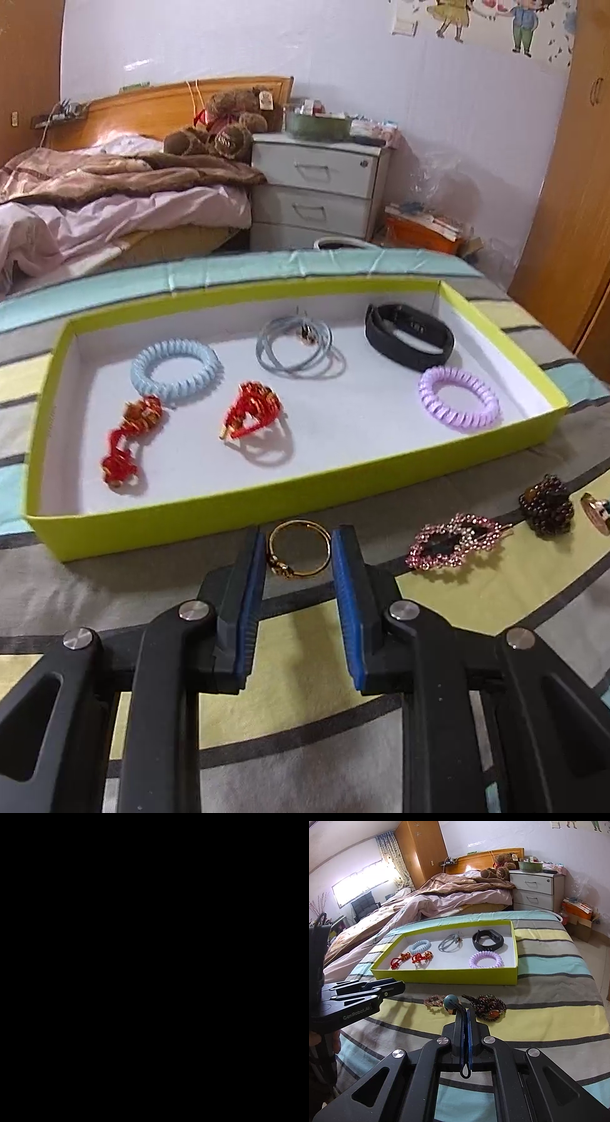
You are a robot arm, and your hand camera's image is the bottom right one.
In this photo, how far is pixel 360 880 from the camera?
1.858m

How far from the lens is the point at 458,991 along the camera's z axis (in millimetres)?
208

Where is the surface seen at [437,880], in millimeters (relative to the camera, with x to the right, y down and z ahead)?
(-333, -1327, 1759)

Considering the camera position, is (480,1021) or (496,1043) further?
(480,1021)

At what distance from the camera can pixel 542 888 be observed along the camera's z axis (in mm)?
822

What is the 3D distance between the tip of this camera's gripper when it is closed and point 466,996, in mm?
56

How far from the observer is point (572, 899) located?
2.895 ft

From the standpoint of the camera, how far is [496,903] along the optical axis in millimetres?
1024

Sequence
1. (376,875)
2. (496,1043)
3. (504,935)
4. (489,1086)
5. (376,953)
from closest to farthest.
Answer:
(496,1043), (489,1086), (504,935), (376,953), (376,875)

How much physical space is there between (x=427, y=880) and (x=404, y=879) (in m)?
0.686

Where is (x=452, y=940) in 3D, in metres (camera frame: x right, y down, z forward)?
(-0.017, -0.071, 0.323)

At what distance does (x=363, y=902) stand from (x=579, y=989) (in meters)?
2.967

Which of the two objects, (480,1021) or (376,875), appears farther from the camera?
(376,875)

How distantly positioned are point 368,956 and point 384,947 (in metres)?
0.062

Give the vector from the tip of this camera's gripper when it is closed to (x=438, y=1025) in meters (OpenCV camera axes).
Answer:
(-0.032, 0.028, 0.046)

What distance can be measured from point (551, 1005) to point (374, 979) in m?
0.341

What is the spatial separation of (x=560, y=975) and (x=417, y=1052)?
0.209m

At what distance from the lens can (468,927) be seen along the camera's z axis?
0.310m

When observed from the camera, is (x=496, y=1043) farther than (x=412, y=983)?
No

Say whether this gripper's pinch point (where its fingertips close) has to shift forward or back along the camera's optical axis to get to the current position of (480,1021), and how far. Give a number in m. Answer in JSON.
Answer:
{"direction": "forward", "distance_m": 0.037}

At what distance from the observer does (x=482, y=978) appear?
0.195m

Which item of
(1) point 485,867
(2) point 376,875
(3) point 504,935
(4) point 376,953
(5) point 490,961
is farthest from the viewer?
(2) point 376,875

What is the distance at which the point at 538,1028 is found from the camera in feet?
0.447

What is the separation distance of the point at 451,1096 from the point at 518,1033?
0.102 m

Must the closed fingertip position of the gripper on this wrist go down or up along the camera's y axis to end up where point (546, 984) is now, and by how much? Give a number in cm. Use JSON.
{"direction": "up", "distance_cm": 2.3}

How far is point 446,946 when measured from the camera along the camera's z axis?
0.306m

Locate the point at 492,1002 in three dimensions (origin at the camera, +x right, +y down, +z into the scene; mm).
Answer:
(40, 37, 165)
